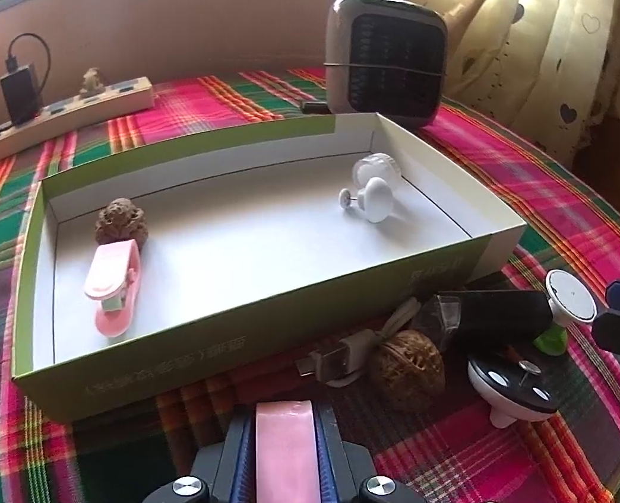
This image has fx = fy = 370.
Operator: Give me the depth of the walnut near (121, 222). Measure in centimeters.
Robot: That's 16.1 cm.
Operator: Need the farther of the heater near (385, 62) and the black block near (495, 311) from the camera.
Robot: The heater is the more distant one.
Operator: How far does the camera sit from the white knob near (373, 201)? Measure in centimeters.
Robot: I'd say 20.4 cm.
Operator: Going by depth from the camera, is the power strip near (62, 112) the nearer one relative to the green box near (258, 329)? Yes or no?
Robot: no
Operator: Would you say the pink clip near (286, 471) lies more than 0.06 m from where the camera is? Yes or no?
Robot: yes
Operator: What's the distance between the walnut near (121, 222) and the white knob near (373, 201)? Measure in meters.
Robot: Around 0.133 m, point to point.
